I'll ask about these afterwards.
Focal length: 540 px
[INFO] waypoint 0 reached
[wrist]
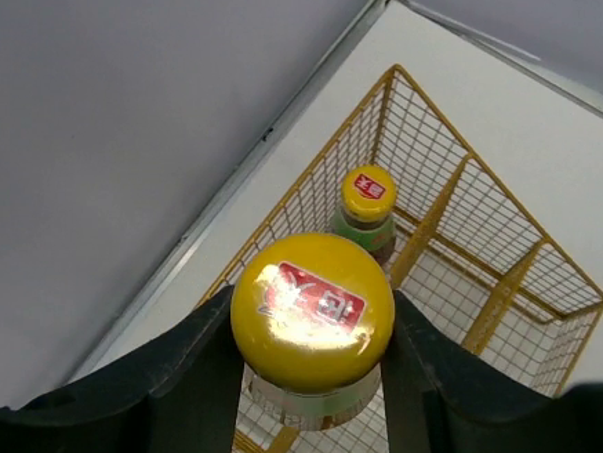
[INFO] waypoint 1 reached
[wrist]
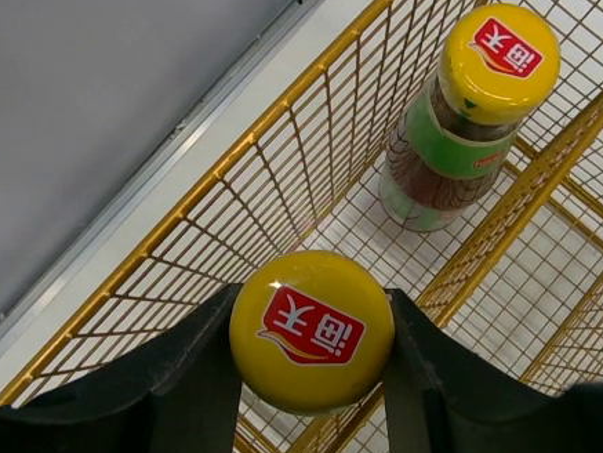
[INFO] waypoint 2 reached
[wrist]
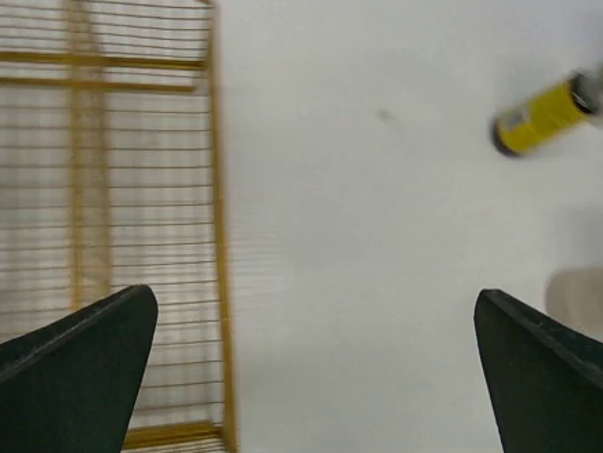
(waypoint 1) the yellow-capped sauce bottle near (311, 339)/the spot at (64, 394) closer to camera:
the spot at (64, 394)
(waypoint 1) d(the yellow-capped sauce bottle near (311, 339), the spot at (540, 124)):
31 centimeters
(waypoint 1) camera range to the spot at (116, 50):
32 centimeters
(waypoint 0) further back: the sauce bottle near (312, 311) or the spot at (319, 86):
the spot at (319, 86)
